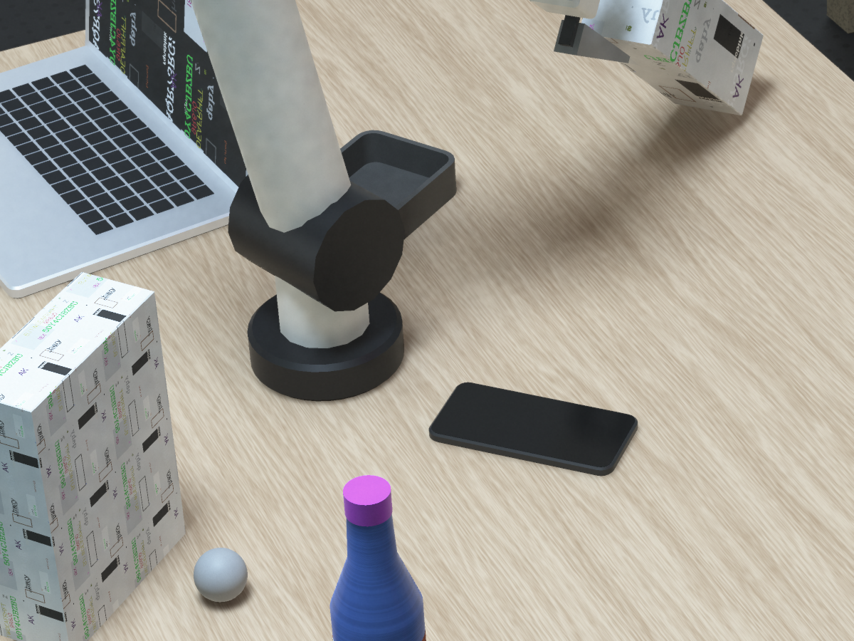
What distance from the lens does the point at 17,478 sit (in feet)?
6.72

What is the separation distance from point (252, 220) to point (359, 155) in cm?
31.9

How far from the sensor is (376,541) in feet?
6.23

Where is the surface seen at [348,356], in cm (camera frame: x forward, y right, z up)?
(234.7, -6.1, -2.8)

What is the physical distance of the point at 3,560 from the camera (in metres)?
2.10

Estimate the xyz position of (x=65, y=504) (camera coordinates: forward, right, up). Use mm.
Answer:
(2070, -246, -125)

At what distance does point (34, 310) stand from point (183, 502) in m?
0.30

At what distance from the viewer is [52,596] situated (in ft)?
6.89

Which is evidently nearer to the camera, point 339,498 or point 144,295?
point 144,295

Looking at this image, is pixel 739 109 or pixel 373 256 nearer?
pixel 373 256

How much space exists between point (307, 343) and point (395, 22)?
56.9 centimetres

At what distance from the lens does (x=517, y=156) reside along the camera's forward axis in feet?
8.65

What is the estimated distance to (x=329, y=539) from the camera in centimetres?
222.1

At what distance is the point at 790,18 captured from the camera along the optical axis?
458.3 cm

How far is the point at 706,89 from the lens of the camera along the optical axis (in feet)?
8.45

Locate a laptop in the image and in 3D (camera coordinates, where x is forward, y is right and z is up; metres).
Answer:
[112, 147], at (2.660, -0.275, 0.152)

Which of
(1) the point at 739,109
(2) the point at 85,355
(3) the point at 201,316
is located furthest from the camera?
(1) the point at 739,109

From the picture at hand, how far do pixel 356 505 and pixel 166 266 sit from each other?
0.69m

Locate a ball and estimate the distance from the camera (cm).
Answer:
(220, 575), 214.6 cm
